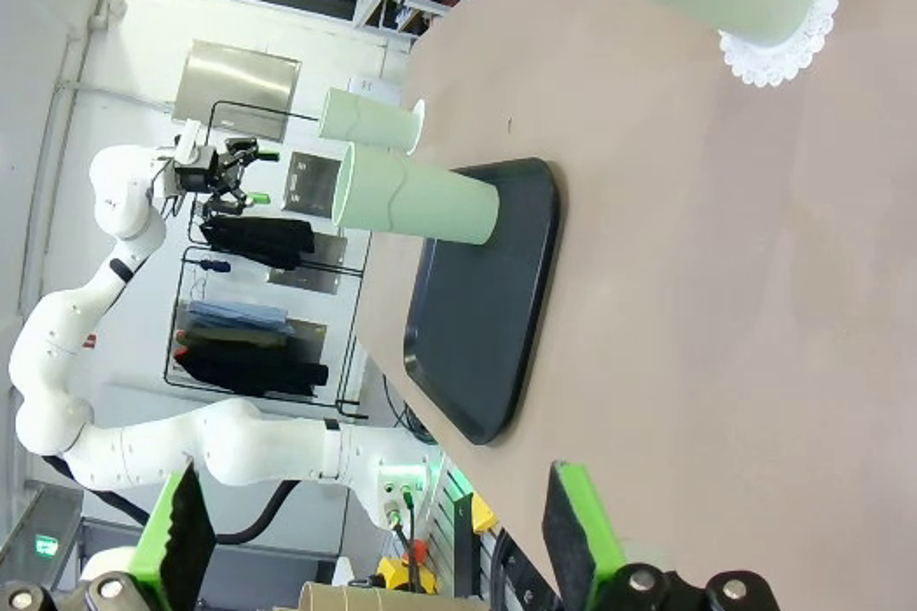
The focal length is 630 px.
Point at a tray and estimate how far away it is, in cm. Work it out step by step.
Pixel: (481, 306)
Opposite edges: (452, 421), (510, 160)
Size in pixels = √((510 - 452)² + (421 - 160)²) = 267 px
True size ≈ 26.6 cm
Distance = focal length · true size / size in pixels = 630 · 26.6 / 267 = 62.8 cm
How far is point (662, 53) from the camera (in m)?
0.39
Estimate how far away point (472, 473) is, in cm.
58.7
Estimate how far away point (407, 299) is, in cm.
90.3
